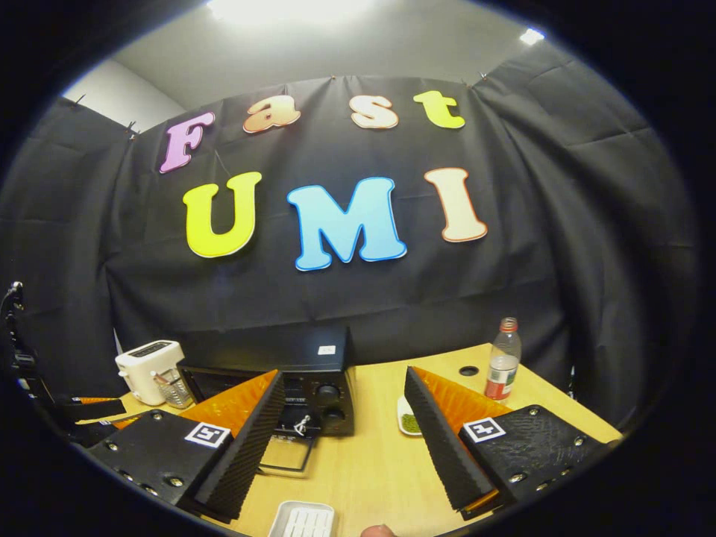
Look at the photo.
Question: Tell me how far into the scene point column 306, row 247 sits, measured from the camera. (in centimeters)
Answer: 71.9 cm, roughly.

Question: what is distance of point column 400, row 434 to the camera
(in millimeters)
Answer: Point column 400, row 434 sits about 345 mm away.

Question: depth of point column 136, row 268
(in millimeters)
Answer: Estimated at 665 mm.

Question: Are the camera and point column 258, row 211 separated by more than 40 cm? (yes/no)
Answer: Yes.

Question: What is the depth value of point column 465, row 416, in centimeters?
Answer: 7.9 cm from the camera.

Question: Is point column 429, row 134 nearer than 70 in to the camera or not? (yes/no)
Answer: Yes.

